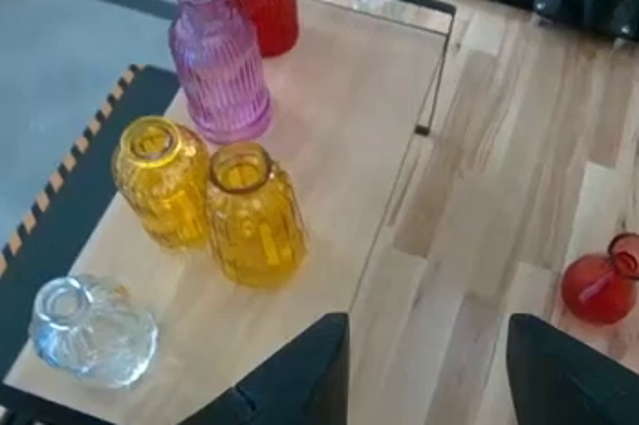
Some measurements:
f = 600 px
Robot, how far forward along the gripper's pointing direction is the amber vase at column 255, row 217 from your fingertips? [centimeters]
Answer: Approximately 23.8 cm
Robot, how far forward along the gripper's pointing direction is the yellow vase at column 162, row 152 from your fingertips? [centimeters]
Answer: Approximately 25.4 cm
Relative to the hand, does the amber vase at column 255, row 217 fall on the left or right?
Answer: Left
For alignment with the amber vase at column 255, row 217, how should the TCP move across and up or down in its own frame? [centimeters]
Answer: Left: 8.7 cm; down: 5.3 cm
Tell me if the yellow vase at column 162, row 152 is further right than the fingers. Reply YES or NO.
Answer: NO
